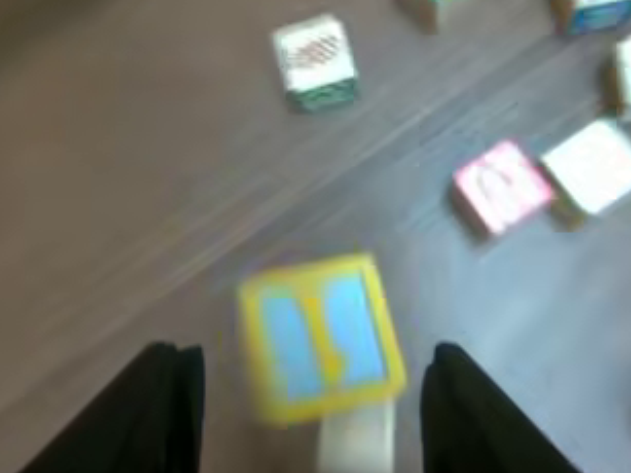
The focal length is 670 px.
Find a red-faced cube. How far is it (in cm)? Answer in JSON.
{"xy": [502, 188], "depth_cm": 29.7}
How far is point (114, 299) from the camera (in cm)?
33.9
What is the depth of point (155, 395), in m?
0.074
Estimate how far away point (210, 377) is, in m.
0.320
